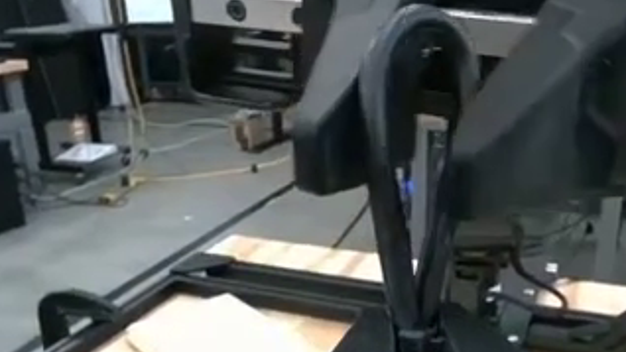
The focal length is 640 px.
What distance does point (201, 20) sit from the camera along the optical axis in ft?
0.633

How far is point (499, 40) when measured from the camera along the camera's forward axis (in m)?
0.144

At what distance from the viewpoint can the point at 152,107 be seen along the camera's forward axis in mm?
6174

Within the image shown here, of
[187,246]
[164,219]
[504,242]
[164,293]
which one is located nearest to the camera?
[504,242]

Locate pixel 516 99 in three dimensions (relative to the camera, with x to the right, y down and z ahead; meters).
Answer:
(0.035, -0.013, 0.110)

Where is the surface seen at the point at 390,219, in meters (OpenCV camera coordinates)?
(0.012, 0.007, 0.099)

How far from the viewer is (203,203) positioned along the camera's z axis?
3.830 m

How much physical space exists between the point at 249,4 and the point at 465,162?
0.347 feet

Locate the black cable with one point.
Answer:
[404,162]

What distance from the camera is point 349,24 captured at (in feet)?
0.445

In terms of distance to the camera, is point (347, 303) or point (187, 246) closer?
point (347, 303)

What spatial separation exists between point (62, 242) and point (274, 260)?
274.6cm

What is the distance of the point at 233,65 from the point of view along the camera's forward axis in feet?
0.655

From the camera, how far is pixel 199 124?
5.745m

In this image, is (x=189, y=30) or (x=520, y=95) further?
(x=189, y=30)

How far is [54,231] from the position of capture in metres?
3.488

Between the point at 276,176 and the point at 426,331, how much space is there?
4206 mm

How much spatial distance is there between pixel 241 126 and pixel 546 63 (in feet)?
16.301
